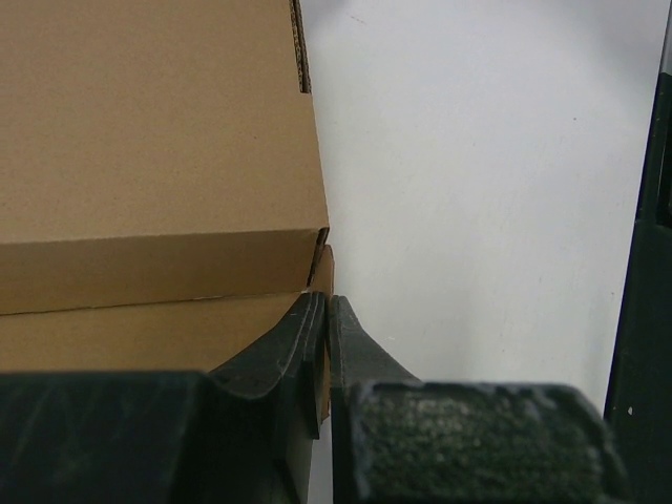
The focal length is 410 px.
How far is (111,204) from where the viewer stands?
0.424 feet

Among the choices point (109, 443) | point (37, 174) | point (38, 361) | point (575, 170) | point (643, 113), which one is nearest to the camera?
point (109, 443)

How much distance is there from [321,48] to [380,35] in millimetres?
45

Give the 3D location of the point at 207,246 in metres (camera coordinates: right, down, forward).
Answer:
(-0.045, -0.003, 0.137)

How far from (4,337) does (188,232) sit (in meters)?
0.10

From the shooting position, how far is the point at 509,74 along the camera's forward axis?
0.917 feet

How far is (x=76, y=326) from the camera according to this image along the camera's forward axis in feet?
0.55

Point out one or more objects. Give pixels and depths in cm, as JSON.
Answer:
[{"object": "box", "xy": [158, 137], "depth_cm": 14.2}]

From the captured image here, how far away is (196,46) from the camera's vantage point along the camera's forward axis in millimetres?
162

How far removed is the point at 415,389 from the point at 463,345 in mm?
170

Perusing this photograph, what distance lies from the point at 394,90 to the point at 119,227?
190 millimetres

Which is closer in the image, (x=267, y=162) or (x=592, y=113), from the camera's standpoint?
(x=267, y=162)

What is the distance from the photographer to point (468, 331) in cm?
19.7

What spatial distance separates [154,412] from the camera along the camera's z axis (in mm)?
33

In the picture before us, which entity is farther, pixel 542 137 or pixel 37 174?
pixel 542 137

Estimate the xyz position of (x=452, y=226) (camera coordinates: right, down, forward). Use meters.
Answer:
(0.060, -0.016, 0.221)

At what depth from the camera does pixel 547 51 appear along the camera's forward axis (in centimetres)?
29.6

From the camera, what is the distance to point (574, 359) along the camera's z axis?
0.650 ft
